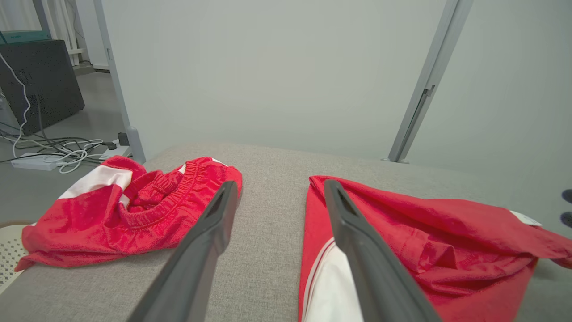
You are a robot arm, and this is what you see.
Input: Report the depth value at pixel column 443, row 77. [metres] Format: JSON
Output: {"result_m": 0.626}
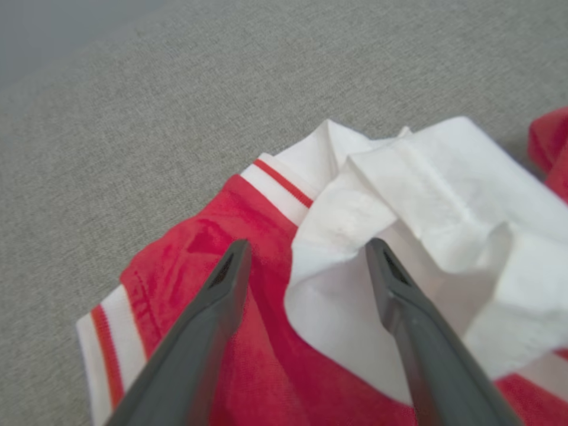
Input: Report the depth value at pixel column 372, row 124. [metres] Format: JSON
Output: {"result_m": 0.143}
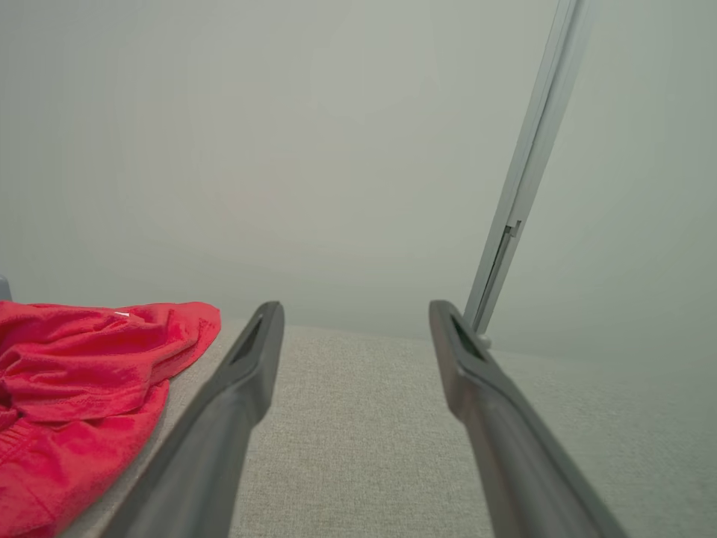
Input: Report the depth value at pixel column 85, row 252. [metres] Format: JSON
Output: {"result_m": 0.676}
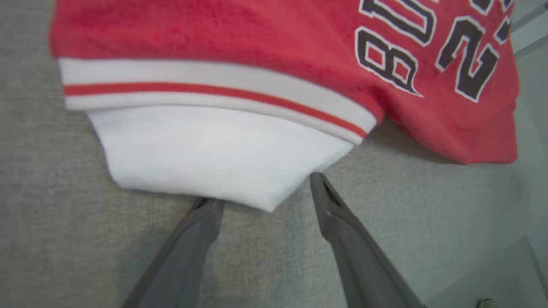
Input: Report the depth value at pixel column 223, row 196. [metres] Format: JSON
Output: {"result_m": 0.088}
